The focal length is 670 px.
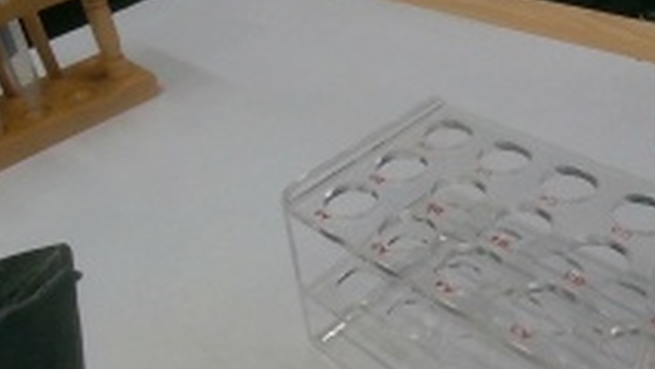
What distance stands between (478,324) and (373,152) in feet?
0.27

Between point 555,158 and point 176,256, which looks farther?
point 176,256

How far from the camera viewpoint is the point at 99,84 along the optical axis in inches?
17.38

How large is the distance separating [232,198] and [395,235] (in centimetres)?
16.2

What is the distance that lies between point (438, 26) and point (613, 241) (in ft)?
1.06

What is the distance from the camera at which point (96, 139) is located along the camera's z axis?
16.19 inches

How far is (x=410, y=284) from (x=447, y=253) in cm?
1.6

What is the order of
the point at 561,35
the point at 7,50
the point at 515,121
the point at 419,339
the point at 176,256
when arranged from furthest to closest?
the point at 561,35 → the point at 7,50 → the point at 515,121 → the point at 176,256 → the point at 419,339

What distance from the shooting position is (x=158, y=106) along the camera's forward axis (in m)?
0.44

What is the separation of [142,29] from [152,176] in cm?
22.5

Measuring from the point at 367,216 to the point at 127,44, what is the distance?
0.38 metres

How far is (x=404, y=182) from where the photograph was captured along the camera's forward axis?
217 mm

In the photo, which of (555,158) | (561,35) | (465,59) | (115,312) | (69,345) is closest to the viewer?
(69,345)

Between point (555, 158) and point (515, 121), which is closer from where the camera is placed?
point (555, 158)

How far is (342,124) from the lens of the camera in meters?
0.39

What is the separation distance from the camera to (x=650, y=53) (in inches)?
17.75

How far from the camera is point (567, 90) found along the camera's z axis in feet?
1.27

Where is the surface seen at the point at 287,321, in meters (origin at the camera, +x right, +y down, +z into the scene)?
(-0.016, 0.056, 0.270)

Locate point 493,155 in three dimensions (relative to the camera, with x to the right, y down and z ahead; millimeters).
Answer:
(57, -10, 231)

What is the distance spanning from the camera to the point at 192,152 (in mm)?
386

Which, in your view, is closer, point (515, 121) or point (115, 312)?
point (115, 312)

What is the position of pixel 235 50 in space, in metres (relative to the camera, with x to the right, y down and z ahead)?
(-0.066, -0.096, 0.492)

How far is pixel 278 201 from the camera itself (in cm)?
33.7
